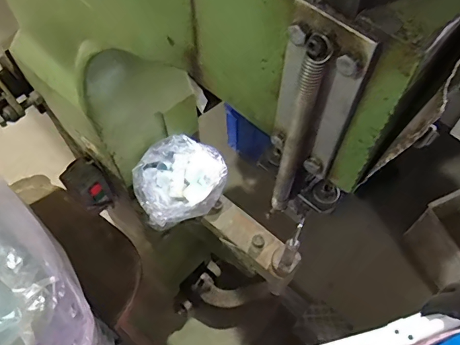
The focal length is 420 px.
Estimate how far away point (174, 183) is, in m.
0.570
